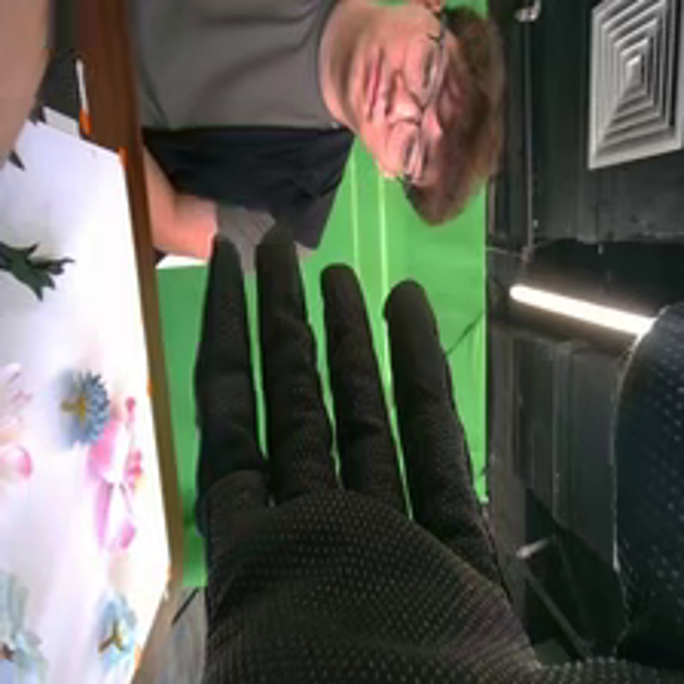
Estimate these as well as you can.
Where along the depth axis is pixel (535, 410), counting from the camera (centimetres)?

222.6 cm.

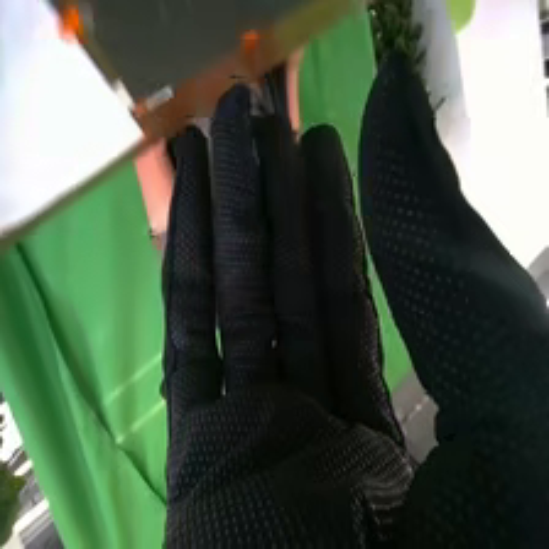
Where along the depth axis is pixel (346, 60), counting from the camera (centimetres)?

138.2 cm.

